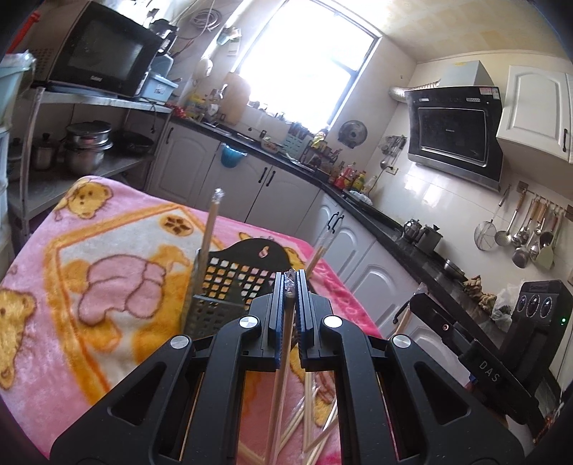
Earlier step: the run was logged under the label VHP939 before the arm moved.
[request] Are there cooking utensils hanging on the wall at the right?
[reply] Yes, several are hanging there.
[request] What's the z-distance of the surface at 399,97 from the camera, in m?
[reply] 1.77
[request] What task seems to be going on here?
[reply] Putting sticks into a holder
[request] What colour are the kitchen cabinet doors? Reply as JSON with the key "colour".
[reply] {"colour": "white"}
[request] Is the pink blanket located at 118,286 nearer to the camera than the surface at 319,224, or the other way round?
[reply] pink blanket located at 118,286
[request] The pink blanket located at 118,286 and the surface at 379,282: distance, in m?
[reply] 0.86
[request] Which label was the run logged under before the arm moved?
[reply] The run was logged under the label VHP939.
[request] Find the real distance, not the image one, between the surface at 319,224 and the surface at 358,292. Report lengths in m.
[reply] 0.67
